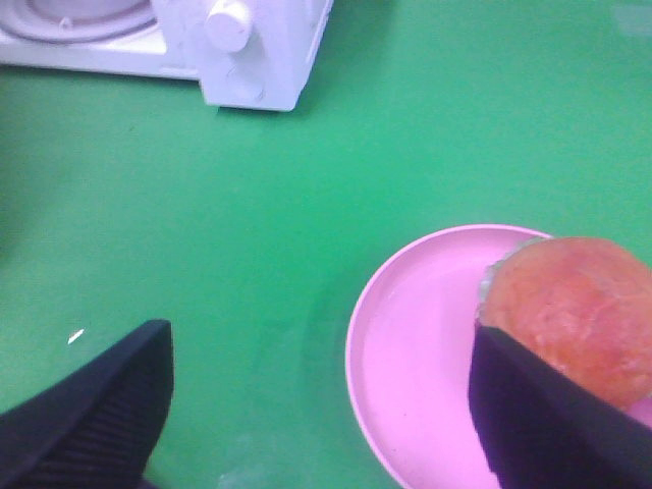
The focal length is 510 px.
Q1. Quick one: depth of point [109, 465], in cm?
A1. 8.6 centimetres

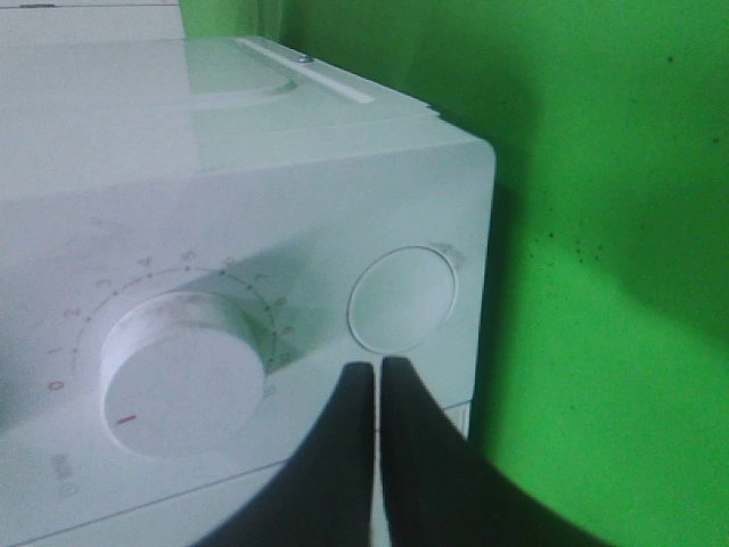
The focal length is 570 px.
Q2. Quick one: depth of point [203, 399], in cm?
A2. 13.2 centimetres

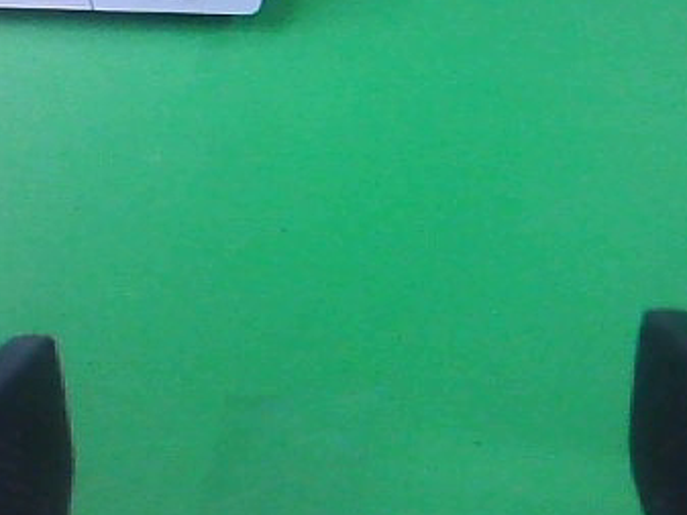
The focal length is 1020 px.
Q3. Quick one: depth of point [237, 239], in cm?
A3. 44.6 centimetres

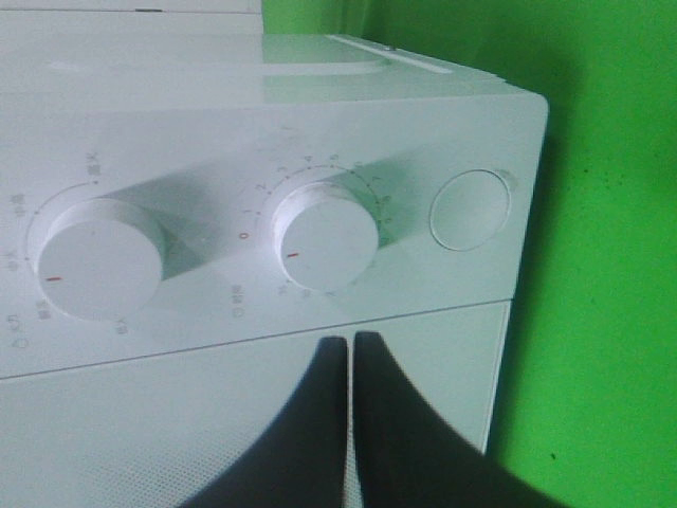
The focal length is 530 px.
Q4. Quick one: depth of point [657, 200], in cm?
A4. 17.3 centimetres

